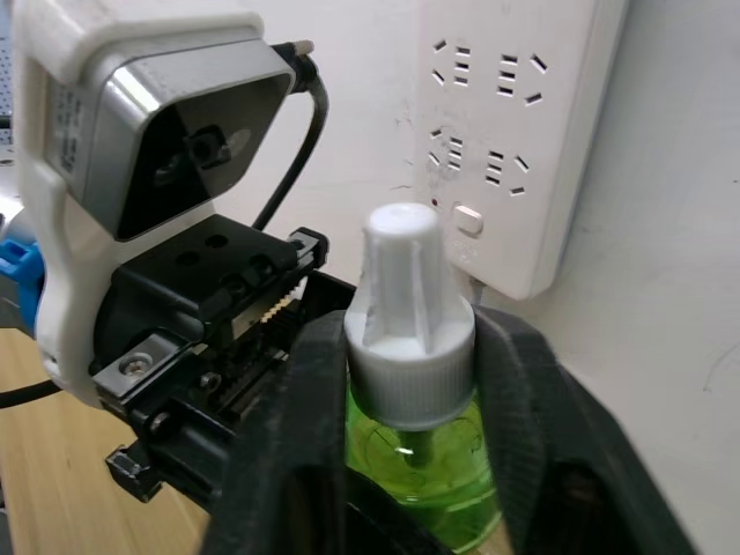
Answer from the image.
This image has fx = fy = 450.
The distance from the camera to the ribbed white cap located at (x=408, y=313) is 0.083 m.
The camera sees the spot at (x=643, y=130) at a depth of 0.181 m.
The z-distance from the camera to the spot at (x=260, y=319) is 0.131 m.
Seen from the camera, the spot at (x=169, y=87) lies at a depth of 0.078 m.
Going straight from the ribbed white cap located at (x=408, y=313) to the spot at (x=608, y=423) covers 0.036 m.
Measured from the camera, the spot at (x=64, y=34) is 0.074 m away.
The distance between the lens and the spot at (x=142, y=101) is 0.076 m.
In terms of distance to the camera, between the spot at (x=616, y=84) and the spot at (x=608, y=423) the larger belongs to the spot at (x=616, y=84).
